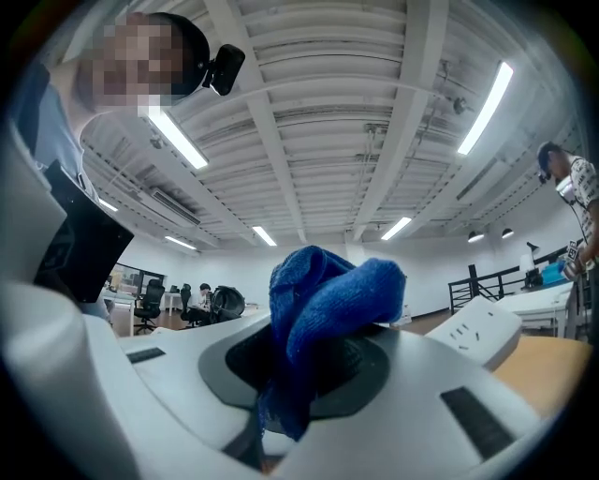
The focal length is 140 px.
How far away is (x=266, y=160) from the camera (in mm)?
1979

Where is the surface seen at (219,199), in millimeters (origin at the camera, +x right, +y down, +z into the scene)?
(-1723, -864, 2790)

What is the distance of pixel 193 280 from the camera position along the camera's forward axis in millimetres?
4207

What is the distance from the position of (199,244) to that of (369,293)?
578.4cm

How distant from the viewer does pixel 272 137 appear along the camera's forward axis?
1419 millimetres

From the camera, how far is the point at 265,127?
4.230ft

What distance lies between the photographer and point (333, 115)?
131.1cm

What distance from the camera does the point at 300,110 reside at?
1256mm

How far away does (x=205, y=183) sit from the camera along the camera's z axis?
7.594ft

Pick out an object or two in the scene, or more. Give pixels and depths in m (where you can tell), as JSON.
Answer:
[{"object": "strip", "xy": [481, 333]}, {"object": "cloth", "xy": [322, 296], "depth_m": 0.074}]

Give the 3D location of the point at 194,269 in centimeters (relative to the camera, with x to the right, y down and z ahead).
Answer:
(-374.3, 109.8, 434.7)

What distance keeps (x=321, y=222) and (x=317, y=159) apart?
1963 mm

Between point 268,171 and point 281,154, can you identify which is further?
point 268,171

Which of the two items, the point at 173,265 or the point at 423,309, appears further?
the point at 173,265

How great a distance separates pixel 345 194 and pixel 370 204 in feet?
1.703

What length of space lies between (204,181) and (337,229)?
11.441 ft

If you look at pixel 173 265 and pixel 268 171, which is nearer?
pixel 268 171

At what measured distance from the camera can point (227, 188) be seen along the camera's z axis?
2508 mm
